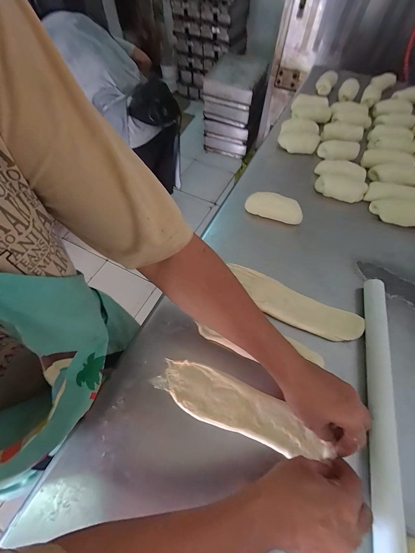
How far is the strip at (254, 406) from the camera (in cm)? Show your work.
Edge pixels: (154, 377), (335, 454)
Physical size ≈ 29.1 cm
Size in the image = √((335 − 154)² + (454 − 377)²) = 197 px
Focal length ≈ 230 px
Distance = focal length × physical size ÷ size in the image = 230 × 29.1 ÷ 197 = 34.0 cm
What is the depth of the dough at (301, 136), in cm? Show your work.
Edge pixels: (277, 139), (320, 139)
Physical size ≈ 12.6 cm
Size in the image = 320 − 277 = 43 px
Distance = focal length × physical size ÷ size in the image = 230 × 12.6 ÷ 43 = 67.4 cm
